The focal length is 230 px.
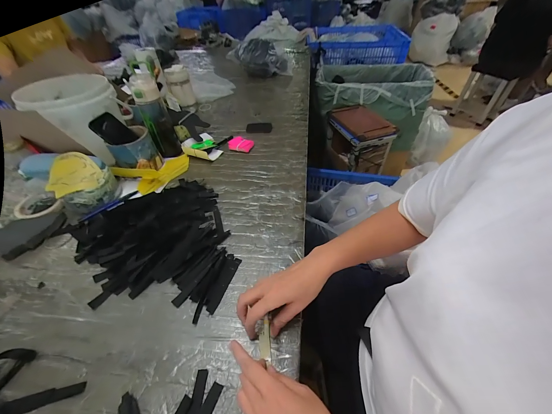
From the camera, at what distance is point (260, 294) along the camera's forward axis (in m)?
0.343

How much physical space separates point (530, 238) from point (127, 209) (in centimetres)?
62.4

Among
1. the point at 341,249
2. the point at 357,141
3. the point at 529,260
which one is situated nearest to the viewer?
the point at 529,260

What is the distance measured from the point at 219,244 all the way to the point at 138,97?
0.422 m

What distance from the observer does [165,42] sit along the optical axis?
4.824ft

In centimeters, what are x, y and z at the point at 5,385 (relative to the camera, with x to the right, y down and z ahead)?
(-37.4, 24.6, 32.2)

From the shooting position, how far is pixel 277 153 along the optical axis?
2.299ft

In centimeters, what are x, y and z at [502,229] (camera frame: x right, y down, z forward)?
(16.6, 1.6, 17.1)

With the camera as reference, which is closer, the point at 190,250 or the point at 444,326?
the point at 444,326

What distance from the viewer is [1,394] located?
0.314 m

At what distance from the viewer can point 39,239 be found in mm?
500

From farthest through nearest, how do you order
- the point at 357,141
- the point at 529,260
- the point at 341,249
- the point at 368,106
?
the point at 368,106 → the point at 357,141 → the point at 341,249 → the point at 529,260

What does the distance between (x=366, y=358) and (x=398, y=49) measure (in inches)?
74.40

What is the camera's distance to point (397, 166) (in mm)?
1723

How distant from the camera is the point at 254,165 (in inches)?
26.10

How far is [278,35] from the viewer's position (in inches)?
85.41

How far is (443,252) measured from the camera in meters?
0.201

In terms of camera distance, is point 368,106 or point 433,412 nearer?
point 433,412

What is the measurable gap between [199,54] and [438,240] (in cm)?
166.7

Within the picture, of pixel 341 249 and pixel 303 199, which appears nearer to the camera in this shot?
pixel 341 249

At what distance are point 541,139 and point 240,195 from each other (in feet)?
1.628

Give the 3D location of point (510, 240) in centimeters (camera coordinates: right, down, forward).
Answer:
(16.4, 2.4, 16.3)

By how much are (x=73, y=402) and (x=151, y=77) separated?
25.99 inches
